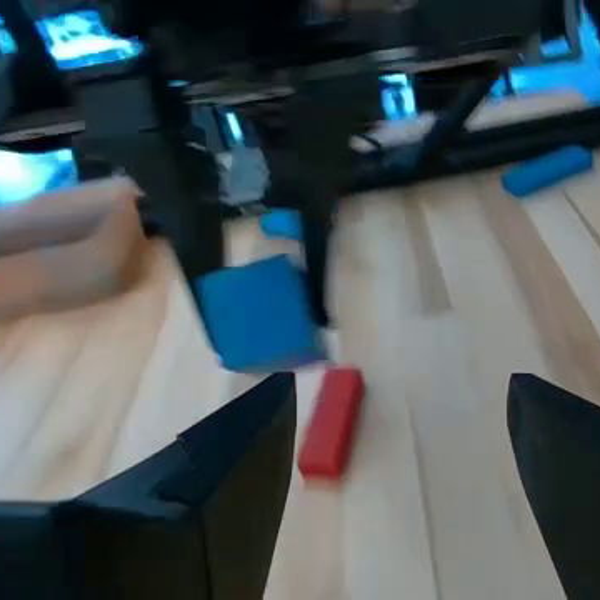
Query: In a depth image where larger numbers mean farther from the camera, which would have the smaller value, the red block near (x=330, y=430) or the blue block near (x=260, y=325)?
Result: The blue block.
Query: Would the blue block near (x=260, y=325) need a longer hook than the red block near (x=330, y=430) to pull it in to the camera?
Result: No.
